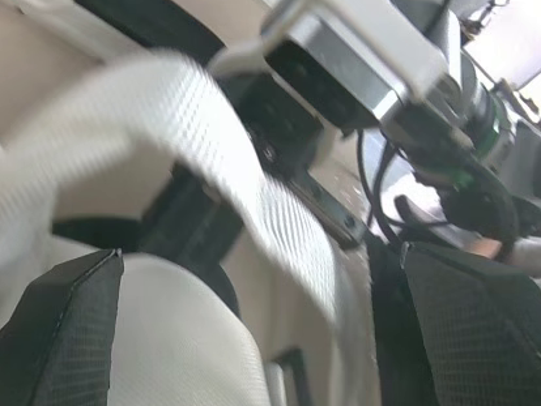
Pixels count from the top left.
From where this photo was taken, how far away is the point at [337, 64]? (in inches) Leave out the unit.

6.0

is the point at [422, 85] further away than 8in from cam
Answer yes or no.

No

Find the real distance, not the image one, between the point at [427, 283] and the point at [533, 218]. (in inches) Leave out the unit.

11.7

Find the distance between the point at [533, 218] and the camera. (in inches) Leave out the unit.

13.9

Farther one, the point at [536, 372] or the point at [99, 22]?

point at [99, 22]

